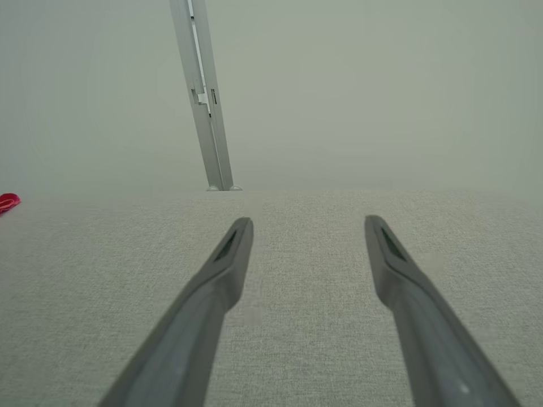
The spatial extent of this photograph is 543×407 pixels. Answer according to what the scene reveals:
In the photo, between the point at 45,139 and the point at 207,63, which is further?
the point at 45,139

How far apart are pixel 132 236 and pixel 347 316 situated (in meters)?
0.285

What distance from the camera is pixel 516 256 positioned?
28.3cm

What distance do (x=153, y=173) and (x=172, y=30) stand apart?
380 millimetres

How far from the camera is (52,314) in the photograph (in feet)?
0.885

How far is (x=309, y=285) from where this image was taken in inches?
10.64

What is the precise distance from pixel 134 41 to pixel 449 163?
2.772 ft

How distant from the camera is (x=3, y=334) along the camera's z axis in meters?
0.255

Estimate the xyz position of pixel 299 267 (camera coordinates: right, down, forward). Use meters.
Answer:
(0.030, 0.068, 0.293)

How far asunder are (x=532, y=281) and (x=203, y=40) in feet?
2.418

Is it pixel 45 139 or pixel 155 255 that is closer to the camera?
pixel 155 255

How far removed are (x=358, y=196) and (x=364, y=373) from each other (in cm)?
28.7

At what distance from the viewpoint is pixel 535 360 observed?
0.186 m

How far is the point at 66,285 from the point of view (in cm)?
30.2

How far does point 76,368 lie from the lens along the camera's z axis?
0.726 ft

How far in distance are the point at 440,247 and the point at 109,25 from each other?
0.817 metres

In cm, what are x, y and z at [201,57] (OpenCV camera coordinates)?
(-16.5, -34.5, 67.0)

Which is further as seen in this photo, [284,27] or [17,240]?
[284,27]

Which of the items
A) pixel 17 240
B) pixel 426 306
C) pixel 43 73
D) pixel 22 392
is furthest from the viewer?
pixel 43 73

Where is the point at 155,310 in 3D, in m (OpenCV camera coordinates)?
(-0.105, 0.097, 0.262)

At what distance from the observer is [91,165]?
852mm

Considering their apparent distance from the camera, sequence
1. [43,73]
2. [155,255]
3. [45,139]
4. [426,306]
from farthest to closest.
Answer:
[45,139] > [43,73] > [155,255] > [426,306]

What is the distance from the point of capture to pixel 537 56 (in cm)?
55.9
